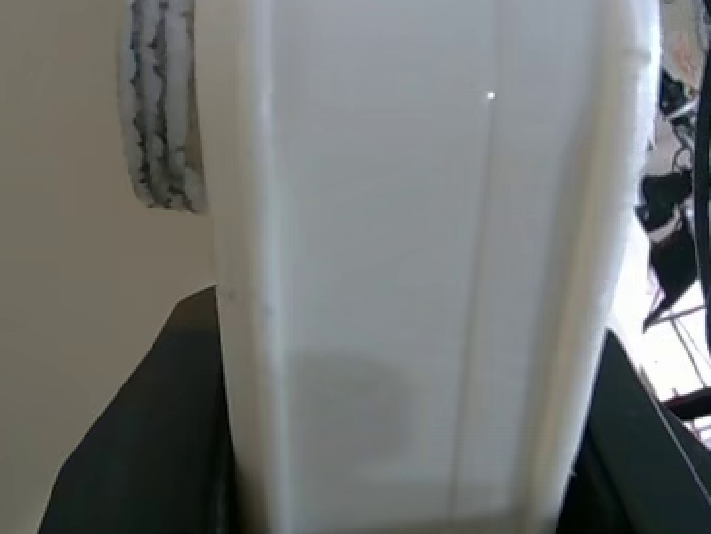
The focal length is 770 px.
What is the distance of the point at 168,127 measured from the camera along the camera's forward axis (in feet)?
0.21

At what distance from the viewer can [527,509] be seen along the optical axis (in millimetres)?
63

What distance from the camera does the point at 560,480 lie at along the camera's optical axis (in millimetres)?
63

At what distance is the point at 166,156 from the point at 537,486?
4.1 centimetres

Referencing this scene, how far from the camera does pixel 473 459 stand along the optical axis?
0.06m

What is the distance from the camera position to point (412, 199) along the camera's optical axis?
5.7 cm

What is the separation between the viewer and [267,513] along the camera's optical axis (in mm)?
63

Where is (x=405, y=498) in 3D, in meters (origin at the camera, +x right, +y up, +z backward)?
(0.004, -0.019, -0.062)

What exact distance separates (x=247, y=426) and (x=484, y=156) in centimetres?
2.8

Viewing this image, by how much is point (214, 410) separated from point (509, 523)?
0.086ft

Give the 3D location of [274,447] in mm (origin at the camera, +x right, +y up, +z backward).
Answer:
(-6, -14, -60)

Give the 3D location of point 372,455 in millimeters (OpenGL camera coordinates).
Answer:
(1, -15, -61)

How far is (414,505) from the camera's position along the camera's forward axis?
6.2 cm

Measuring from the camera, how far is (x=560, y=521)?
0.07m

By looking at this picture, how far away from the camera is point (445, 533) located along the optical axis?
0.06 meters

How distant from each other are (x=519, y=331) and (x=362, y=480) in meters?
0.02

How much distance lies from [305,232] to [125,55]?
0.02 m
